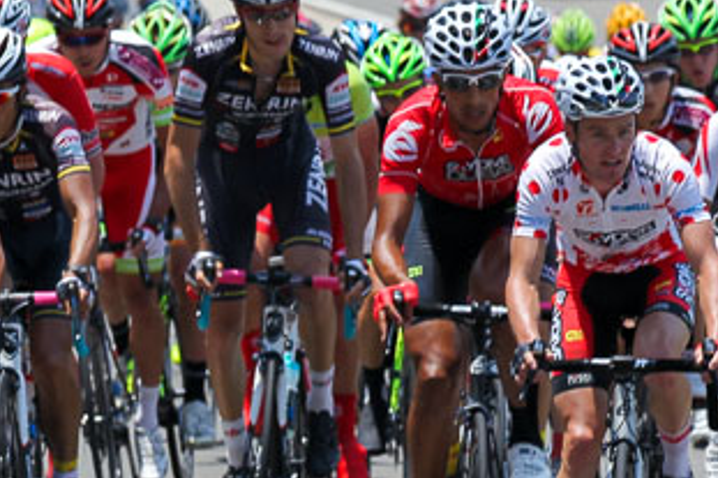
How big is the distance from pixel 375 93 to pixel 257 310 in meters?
1.97

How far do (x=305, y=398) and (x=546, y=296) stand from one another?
3.13ft

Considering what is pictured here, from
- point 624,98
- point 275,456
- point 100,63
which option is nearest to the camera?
point 624,98

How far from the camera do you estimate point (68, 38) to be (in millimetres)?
12933

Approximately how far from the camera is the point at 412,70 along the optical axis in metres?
13.8

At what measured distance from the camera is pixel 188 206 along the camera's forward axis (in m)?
11.9

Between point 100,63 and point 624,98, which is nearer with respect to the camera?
point 624,98

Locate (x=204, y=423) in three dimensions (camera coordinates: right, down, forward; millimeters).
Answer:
(-660, 789, 13427)

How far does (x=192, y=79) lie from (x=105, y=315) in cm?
140

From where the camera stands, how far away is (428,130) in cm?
1047

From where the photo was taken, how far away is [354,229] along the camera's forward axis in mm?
11715

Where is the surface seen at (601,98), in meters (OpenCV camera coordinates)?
(0.72, -0.42, 9.30)

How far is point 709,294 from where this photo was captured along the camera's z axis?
932 centimetres

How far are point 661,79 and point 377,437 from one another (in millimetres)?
2258

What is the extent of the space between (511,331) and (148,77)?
3.58 m

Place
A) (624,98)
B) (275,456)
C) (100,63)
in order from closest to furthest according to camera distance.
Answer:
(624,98) < (275,456) < (100,63)

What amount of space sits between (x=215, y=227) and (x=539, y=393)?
7.44 feet

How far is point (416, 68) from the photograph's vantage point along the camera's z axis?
1381 centimetres

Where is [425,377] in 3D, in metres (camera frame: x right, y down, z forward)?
(0.22, 0.45, 10.17)

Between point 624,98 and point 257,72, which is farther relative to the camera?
point 257,72

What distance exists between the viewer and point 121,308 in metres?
13.5

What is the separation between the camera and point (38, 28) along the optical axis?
45.9 ft
